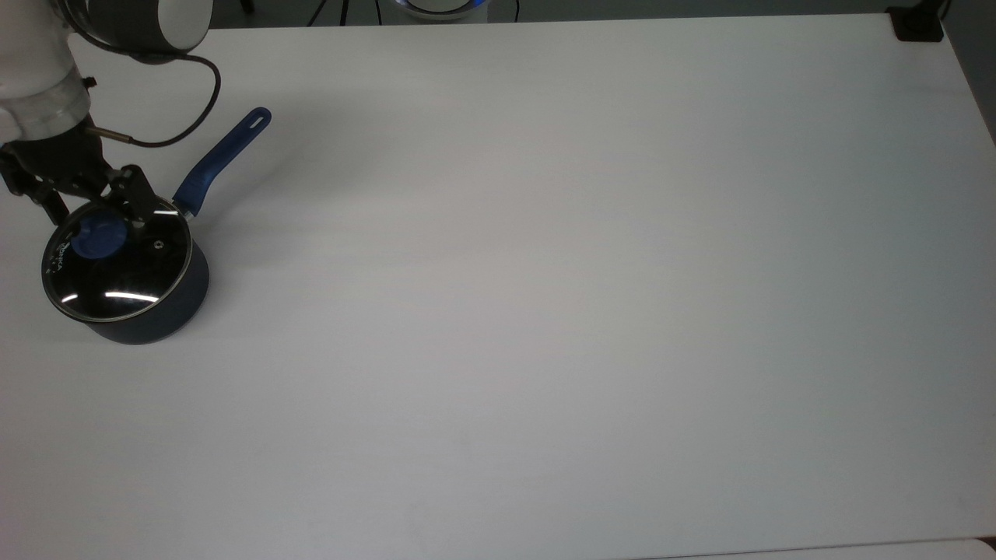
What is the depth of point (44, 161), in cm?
64.3
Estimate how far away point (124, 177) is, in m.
0.692
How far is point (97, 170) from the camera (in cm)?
68.6
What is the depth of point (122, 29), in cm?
55.9
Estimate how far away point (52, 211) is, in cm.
75.3
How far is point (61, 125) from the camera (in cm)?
61.9
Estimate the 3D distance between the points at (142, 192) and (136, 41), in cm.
19.3
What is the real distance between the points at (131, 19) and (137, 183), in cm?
19.9
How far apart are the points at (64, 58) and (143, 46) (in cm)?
8.2
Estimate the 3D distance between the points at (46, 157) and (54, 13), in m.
0.130
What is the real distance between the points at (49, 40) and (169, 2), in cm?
11.0
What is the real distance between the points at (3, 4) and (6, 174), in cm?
24.6
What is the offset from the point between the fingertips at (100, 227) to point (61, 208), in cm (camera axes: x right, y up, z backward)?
-3.9, 2.0, 0.9
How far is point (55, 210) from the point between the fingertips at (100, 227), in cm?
4.6
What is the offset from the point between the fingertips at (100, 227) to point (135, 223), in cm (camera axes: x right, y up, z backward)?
5.5, 0.2, 3.0
